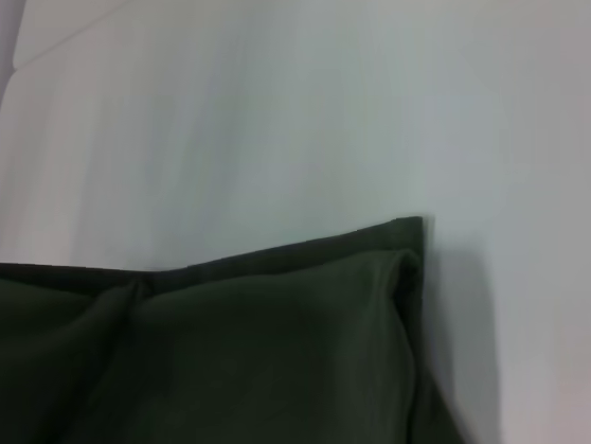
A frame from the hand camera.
Tell me how far into the scene point (371, 212) sits, measured from the camera. Give it in centimetres. Number only. 35.7
Of the two, point (559, 125) and point (136, 132), which is closest to the camera? point (559, 125)
How much farther off is point (368, 4) than point (323, 279) (centimetres)? Number only. 6.3
I want to know how far point (19, 247) is from the camera. Give it in centimetres. Number only. 73.7
What's the depth to point (411, 386) (centimetres)? Number only. 28.6
what's the real distance point (559, 125) to point (19, 247)
Give it in centimetres. Number only. 62.6
